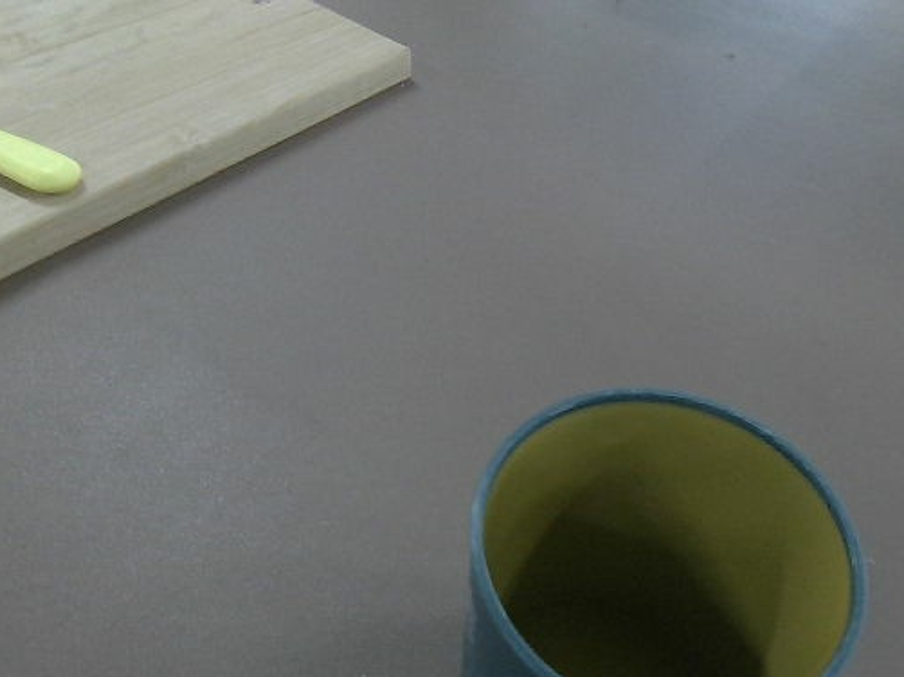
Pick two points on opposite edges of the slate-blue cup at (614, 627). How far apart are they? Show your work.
Physical span ~ 7.5 cm
Edges: (471, 619), (854, 641)
Span in pixels = sqrt((854 - 471)**2 + (641 - 619)**2) = 384 px
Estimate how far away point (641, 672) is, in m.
0.247
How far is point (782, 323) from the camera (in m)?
0.378
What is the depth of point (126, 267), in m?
0.333
